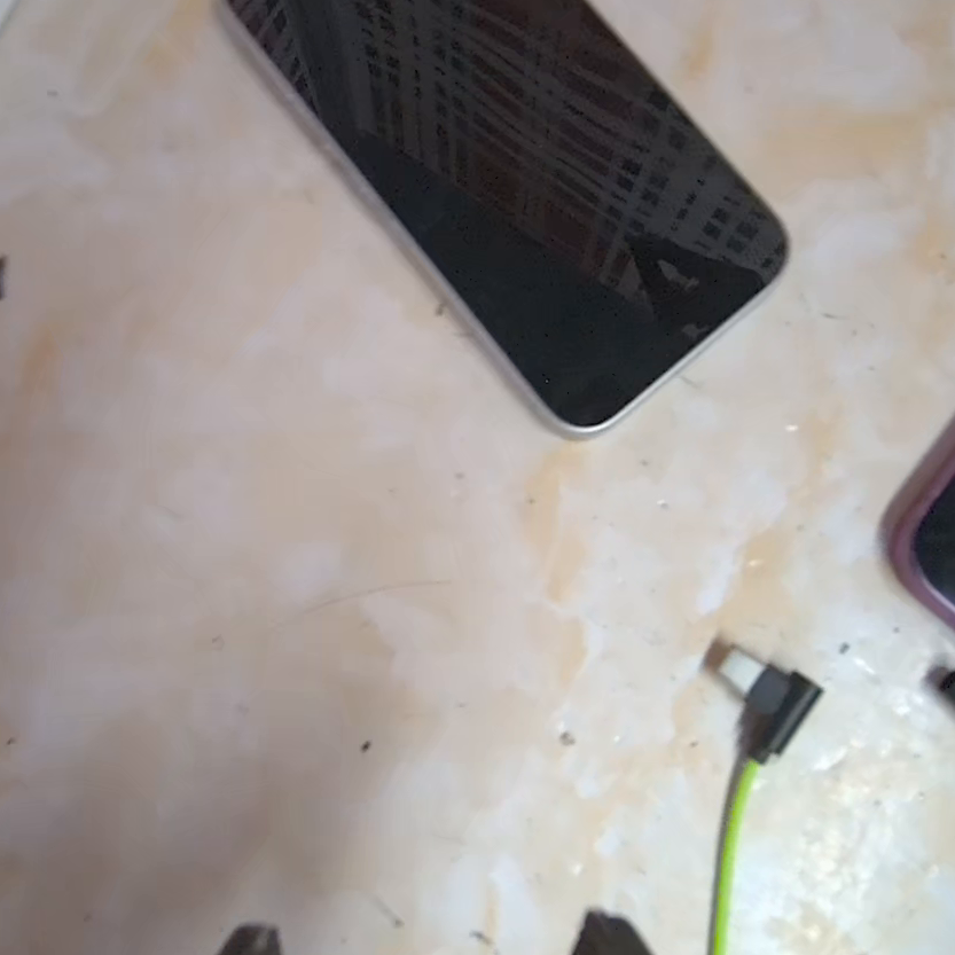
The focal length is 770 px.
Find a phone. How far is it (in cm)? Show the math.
Location: (586, 225)
Opposite edges: (390, 219), (613, 32)
Span in the image = sqrt((613 - 390)^2 + (219 - 32)^2) = 291 px
Physical span: about 7.0 cm
Distance = focal length * physical span / span in the image = 770 * 7.0 / 291 = 18.5 cm
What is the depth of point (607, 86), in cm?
18.8
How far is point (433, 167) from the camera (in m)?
0.187
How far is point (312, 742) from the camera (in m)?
0.174
